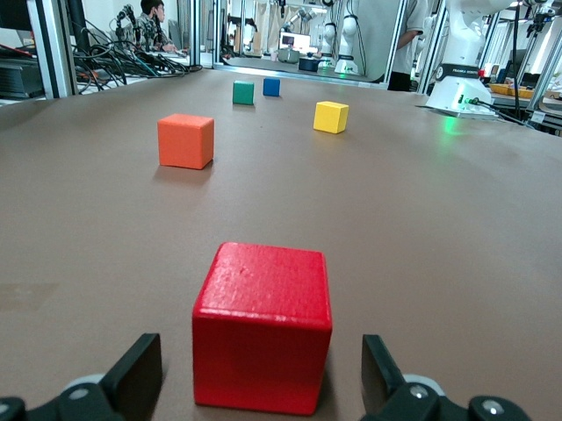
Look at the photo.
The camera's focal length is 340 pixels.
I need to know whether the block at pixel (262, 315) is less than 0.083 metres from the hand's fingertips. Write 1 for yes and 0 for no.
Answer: 1
